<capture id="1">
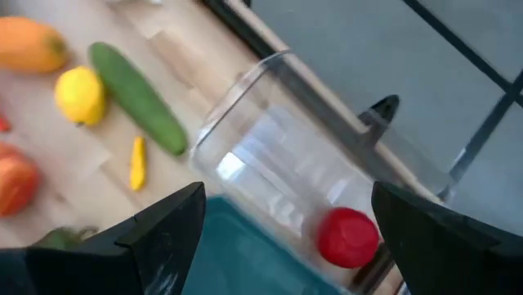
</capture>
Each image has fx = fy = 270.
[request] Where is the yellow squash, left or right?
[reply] left
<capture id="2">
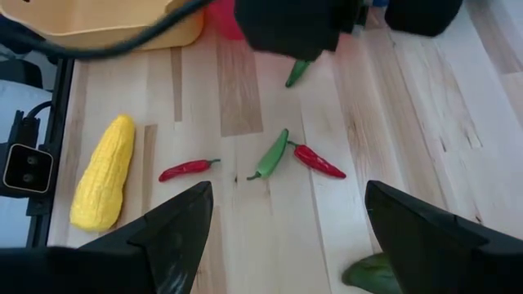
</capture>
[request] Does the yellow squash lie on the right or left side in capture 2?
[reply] left
